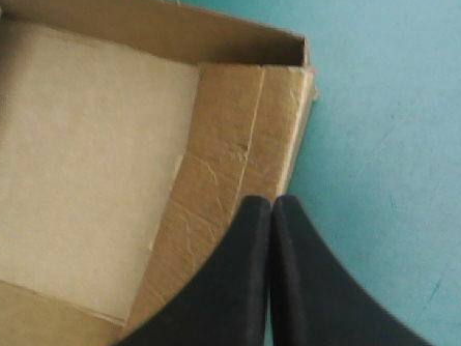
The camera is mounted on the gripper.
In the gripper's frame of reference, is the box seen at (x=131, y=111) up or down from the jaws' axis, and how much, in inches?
Down 2.4 in

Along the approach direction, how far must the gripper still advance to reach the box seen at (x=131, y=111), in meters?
0.227 m

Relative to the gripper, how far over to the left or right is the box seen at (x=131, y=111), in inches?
Left 3.7 in

